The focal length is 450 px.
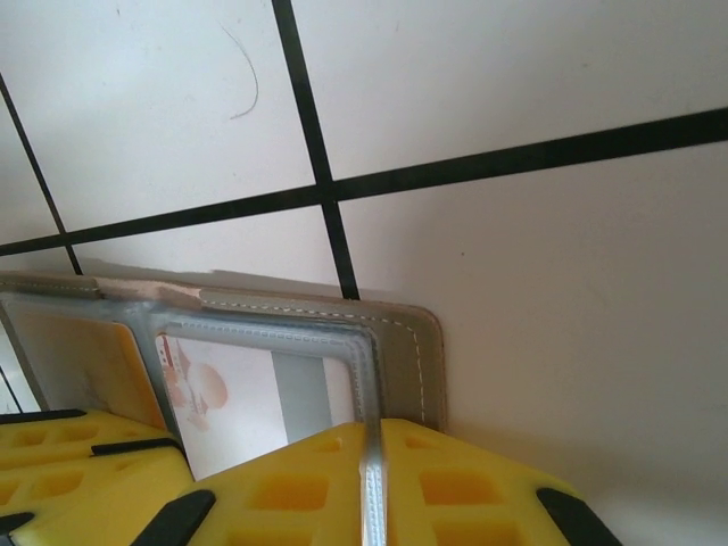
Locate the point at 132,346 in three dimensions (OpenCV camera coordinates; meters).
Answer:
(-0.063, 0.019, 0.121)

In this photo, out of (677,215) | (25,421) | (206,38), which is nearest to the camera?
(677,215)

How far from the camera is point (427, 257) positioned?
79 mm

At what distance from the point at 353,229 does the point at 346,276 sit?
0.01m

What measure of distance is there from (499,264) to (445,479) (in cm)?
3.5

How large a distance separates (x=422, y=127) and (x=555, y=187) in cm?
2.2

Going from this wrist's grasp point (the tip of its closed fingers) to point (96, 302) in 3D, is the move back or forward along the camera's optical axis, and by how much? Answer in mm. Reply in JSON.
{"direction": "forward", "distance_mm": 33}

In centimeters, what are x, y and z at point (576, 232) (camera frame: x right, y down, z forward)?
(3.1, -0.7, 6.6)

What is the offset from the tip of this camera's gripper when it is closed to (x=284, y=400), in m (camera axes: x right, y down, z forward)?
(-0.020, -0.006, 0.009)

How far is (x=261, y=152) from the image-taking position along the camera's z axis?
0.09 meters

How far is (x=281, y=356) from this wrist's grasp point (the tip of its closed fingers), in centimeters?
2.7

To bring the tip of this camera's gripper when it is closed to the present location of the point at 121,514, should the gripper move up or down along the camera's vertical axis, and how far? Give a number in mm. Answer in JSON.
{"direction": "down", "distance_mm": 22}

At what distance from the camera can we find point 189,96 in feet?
0.31

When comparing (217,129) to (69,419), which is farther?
(69,419)

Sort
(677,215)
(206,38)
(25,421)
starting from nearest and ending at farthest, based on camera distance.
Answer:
(677,215), (206,38), (25,421)

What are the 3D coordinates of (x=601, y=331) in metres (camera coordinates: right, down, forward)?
(0.037, 0.008, 0.069)

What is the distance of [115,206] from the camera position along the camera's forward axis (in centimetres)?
11.9

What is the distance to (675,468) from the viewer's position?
0.07m

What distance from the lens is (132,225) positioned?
0.12 meters

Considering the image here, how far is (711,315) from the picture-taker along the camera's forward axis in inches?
2.42

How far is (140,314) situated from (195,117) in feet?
0.17

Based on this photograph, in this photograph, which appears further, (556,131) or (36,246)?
(36,246)

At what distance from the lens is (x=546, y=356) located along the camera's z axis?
2.95 inches

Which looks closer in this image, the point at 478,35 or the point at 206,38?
the point at 478,35

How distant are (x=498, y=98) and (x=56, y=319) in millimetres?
139

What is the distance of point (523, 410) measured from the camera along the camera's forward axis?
0.08 meters
